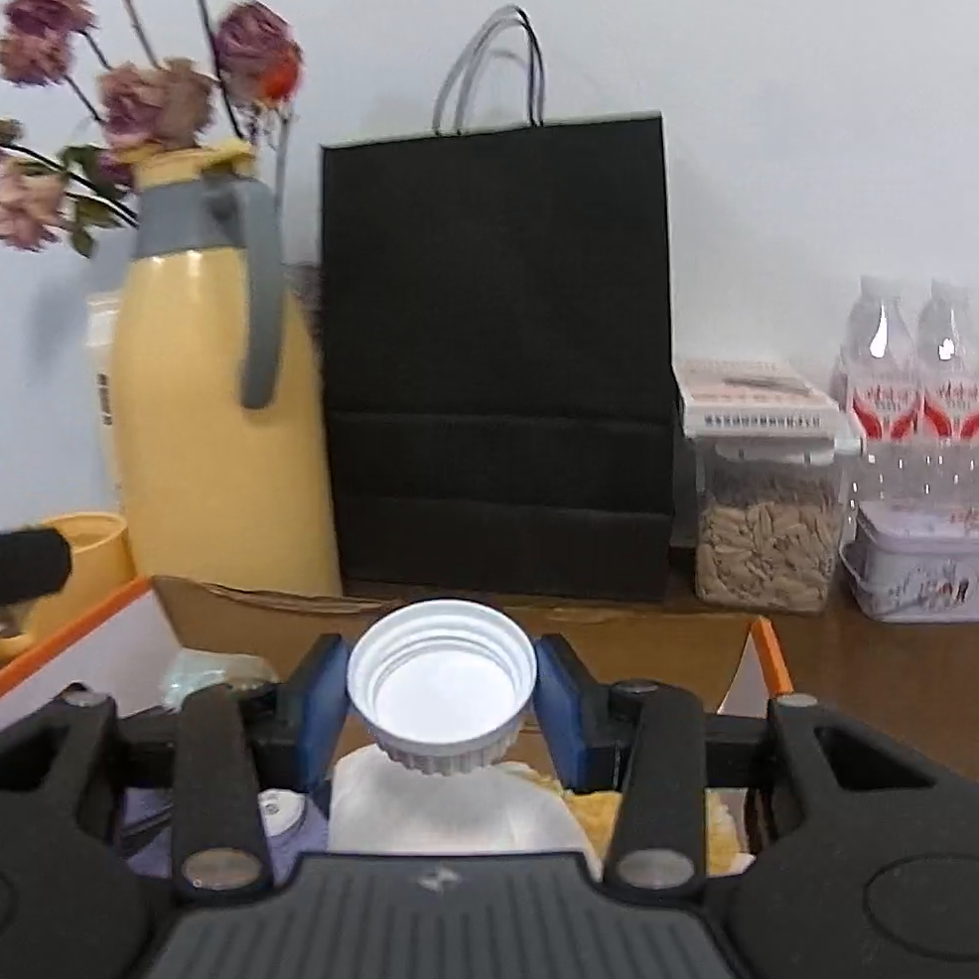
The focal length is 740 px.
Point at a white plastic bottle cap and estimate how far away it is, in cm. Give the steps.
Pixel: (442, 678)
Edge pixels: (406, 765), (469, 602)
Size in the image = √((469 − 406)² + (765 − 602)²) = 175 px
True size ≈ 3.1 cm
Depth = focal length × true size / size in the image = 740 × 3.1 / 175 = 13.1 cm
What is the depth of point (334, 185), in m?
0.509
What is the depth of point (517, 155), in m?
0.459
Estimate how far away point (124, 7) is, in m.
0.609
